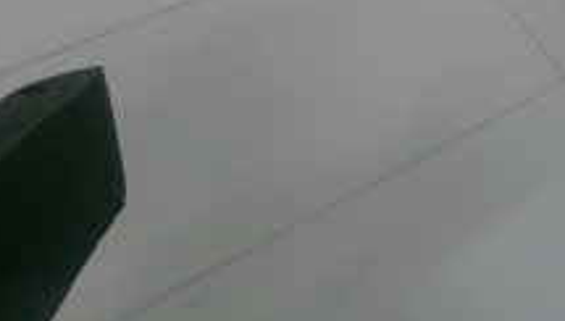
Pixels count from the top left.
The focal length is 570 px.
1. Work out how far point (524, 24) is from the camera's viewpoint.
Roughly 20.6 centimetres.
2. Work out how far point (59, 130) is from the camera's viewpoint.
Roughly 7.7 centimetres.
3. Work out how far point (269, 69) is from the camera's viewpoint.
Roughly 20.0 centimetres.
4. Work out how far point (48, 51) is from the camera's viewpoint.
Roughly 20.4 centimetres.
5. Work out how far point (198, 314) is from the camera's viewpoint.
Roughly 16.8 centimetres.
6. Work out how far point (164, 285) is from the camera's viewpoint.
Roughly 17.2 centimetres.
